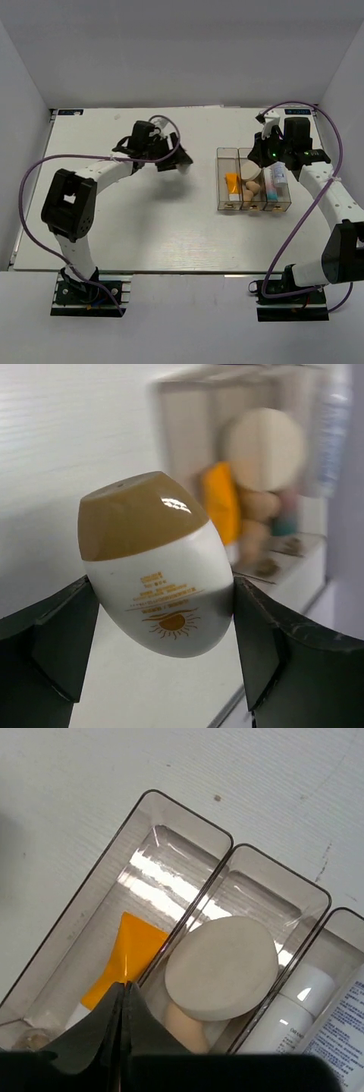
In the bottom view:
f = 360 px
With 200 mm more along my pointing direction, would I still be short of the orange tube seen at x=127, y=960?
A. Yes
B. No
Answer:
B
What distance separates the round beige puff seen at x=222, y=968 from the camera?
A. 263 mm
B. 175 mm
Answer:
A
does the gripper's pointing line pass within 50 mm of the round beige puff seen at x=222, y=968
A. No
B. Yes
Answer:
A
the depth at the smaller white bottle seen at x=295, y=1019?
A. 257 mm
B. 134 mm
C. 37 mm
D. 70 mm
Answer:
A
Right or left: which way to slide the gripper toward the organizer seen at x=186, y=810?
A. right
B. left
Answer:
A
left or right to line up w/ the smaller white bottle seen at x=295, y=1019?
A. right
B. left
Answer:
A
